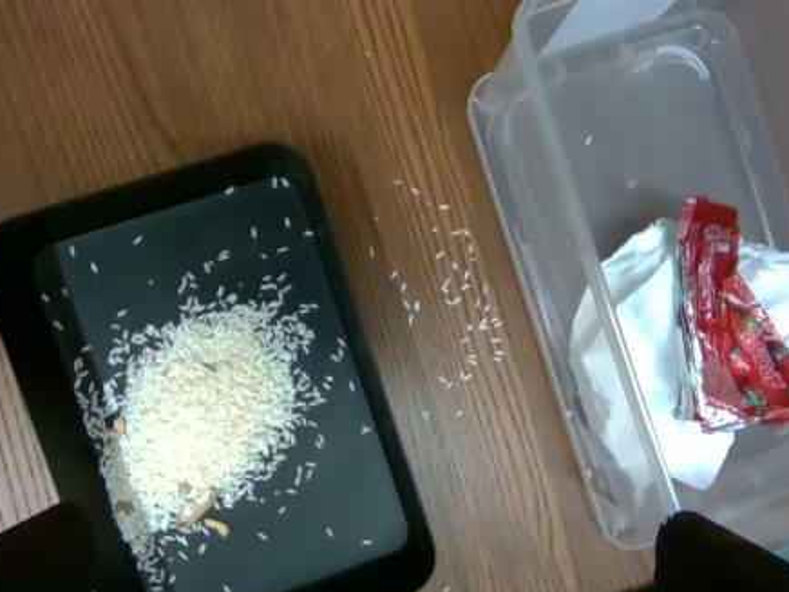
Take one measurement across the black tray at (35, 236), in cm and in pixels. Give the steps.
Real size ≈ 19.2 cm
Edges: (49, 463), (370, 357)
Size in pixels = sqrt((370 - 49)^2 + (463 - 357)^2) = 338 px
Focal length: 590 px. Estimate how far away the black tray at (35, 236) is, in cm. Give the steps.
Depth = focal length * real size / size in pixels = 590 * 19.2 / 338 = 33.5 cm
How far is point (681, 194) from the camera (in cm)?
38.8
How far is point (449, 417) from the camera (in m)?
0.379
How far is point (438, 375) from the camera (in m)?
0.377
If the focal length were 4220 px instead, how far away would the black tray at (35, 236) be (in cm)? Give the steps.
Depth = focal length * real size / size in pixels = 4220 * 19.2 / 338 = 239.7 cm
